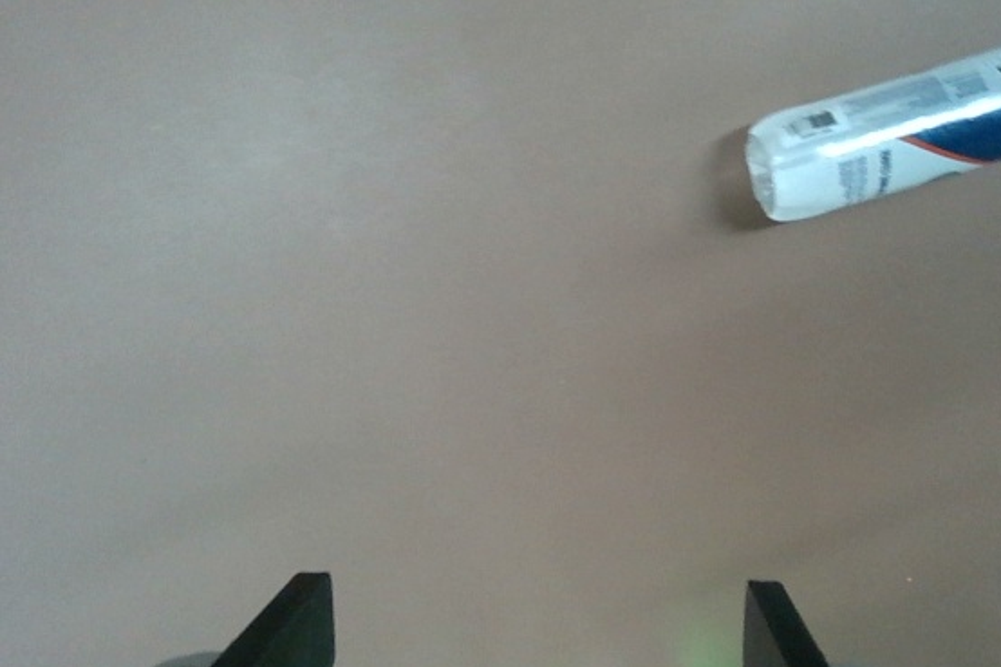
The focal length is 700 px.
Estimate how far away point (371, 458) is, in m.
0.589
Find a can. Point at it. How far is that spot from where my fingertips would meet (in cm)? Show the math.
Where the fingertips would meet: at (539, 618), depth ≈ 16.4 cm
Can: at (864, 145), depth ≈ 45.0 cm
Forward = object depth - fingertip depth = 45.0 - 16.4 = 28.6 cm
Right of the fingertips ≈ 19.2 cm
Down from the fingertips ≈ -19.6 cm
Distance = √(forward² + right² + down²) = √(28.6² + 19.2² + (-19.6)²) = 39.6 cm
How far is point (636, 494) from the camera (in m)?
0.614
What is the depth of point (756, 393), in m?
0.587
